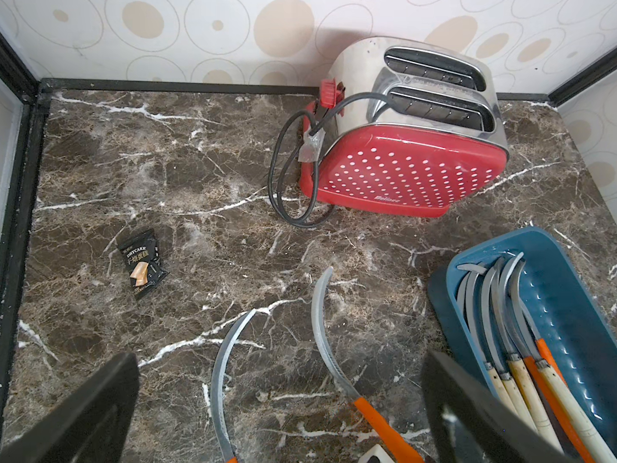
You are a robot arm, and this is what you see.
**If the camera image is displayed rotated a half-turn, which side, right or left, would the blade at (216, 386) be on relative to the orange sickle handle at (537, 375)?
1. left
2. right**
2

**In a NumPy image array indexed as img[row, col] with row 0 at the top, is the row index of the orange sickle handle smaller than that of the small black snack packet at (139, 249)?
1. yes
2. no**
2

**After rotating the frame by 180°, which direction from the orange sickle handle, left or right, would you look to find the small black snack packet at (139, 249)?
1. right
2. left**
1

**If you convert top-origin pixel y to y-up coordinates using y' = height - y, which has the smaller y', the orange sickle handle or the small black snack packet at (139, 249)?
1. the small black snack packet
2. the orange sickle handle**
2

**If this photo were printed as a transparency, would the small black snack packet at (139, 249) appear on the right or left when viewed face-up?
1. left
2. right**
1

